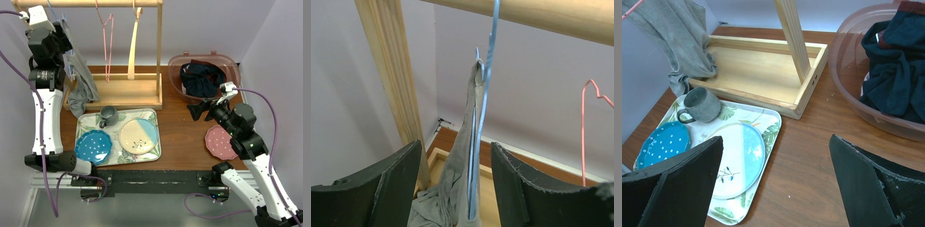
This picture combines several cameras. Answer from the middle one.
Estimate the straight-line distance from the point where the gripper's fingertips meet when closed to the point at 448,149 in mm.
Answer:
551

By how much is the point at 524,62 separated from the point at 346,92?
0.405 metres

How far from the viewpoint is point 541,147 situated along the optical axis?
0.683m

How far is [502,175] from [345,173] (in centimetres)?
37.7

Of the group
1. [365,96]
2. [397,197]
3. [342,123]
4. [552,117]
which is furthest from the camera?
[552,117]

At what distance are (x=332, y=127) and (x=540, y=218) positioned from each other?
1.122 feet

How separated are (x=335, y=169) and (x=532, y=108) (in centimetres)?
52.2

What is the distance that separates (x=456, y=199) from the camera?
50.8 centimetres

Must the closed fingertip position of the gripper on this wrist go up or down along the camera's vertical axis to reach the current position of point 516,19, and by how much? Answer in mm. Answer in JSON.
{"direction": "up", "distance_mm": 99}

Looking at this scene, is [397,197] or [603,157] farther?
[603,157]

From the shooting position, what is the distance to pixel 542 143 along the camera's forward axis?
66.4cm

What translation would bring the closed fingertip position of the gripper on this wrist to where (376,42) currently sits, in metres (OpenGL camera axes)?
(-0.087, 0.102, -0.047)

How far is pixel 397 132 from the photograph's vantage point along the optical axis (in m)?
0.506

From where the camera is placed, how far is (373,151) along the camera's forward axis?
0.431m

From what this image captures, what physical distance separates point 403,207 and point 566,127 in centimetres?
59.0

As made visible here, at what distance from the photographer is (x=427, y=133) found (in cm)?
71.6

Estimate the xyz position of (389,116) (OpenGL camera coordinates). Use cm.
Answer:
(-18.4, -0.4, -44.4)

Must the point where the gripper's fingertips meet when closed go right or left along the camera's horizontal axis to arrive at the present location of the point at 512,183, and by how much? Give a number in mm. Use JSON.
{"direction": "right", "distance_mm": 29}

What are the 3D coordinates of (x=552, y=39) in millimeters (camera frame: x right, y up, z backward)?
(198, 173, -418)

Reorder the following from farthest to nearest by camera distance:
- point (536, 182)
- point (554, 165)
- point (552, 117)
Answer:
point (554, 165) > point (552, 117) > point (536, 182)

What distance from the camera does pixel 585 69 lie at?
1.431ft

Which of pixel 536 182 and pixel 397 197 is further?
pixel 397 197

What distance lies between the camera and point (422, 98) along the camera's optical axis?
590mm

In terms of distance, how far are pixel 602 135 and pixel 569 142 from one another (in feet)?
0.317

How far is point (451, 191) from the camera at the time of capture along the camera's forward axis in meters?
0.509

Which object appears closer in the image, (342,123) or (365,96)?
(342,123)

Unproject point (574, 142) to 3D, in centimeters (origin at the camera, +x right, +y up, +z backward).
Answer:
(36.0, -9.0, -60.7)
